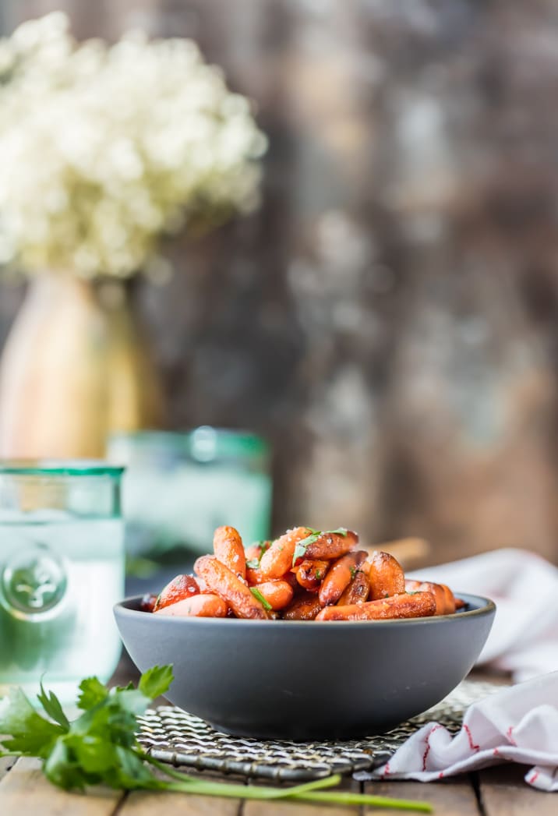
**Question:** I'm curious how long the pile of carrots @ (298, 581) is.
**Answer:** 143 millimetres

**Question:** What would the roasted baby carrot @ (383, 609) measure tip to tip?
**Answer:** 53 millimetres

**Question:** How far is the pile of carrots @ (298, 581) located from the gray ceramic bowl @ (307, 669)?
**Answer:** 52 millimetres

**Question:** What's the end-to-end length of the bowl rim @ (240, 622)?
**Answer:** 170 millimetres

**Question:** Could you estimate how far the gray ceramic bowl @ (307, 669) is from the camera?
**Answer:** 670 millimetres

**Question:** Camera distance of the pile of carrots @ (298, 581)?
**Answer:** 709 millimetres

